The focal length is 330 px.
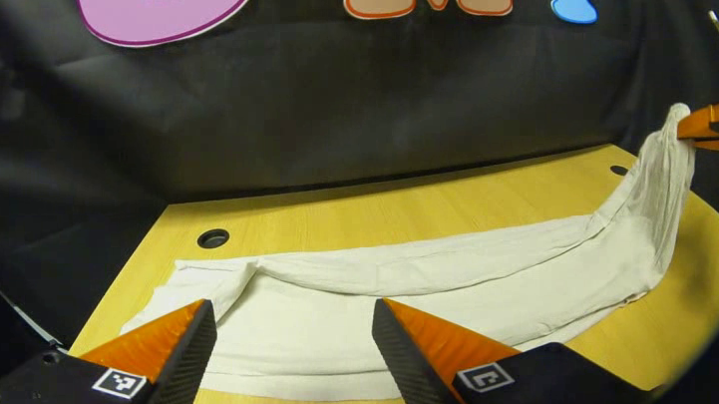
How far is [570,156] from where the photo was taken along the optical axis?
642mm

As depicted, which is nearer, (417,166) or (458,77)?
(458,77)

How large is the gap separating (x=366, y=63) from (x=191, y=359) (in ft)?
1.44

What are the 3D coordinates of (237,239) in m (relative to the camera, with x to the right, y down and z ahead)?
(-0.186, 0.071, 0.468)

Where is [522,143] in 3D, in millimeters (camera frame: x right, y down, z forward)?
(340, -123, 588)

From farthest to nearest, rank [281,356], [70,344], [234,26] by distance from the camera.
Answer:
[70,344], [234,26], [281,356]

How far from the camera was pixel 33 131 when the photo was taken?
29.8 cm

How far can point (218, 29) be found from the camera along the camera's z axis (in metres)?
0.32

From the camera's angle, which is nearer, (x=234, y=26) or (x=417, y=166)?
(x=234, y=26)

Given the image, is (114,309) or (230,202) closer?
(114,309)

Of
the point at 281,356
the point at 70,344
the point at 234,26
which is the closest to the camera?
the point at 281,356

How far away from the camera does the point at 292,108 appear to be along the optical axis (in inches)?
17.10

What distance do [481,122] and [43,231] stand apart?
863mm

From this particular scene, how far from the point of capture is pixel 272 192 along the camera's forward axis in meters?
0.56

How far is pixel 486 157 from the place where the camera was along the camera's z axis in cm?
59.3

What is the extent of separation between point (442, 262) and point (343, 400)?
0.725ft

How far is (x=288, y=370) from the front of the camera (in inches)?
10.25

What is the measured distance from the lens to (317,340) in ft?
0.97

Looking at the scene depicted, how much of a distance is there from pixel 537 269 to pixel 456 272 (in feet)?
0.36

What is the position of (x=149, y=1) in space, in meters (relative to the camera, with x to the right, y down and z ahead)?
(-0.256, -0.287, 0.260)

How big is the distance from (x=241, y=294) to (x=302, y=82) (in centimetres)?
33.0

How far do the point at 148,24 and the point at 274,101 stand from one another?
0.22m

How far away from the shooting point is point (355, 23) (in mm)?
370
